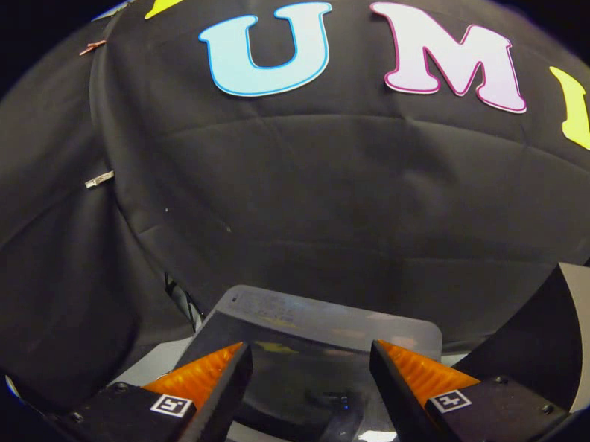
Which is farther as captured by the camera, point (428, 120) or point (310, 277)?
point (310, 277)

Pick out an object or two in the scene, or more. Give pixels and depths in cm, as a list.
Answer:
- black cloth wall (350, 207): 59.2 cm

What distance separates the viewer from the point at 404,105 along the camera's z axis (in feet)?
1.38

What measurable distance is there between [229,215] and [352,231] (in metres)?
0.36

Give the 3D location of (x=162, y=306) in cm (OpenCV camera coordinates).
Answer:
(-65.9, 45.3, 100.1)

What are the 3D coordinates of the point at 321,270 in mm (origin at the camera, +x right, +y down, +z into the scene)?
(80, 173, 730)

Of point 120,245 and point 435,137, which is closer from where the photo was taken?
point 435,137

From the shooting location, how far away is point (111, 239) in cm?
73.1

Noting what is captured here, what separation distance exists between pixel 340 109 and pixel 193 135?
37.9 centimetres

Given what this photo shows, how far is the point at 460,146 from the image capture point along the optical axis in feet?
1.39

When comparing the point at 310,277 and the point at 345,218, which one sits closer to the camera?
the point at 345,218

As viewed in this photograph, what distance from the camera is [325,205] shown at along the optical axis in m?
0.61

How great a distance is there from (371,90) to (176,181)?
1.959 feet

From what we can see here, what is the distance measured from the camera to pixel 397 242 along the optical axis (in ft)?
1.98

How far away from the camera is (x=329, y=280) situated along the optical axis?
744 mm

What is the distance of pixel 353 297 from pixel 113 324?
103.8cm

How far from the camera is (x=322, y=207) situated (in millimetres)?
610

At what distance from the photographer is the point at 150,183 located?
2.316 feet
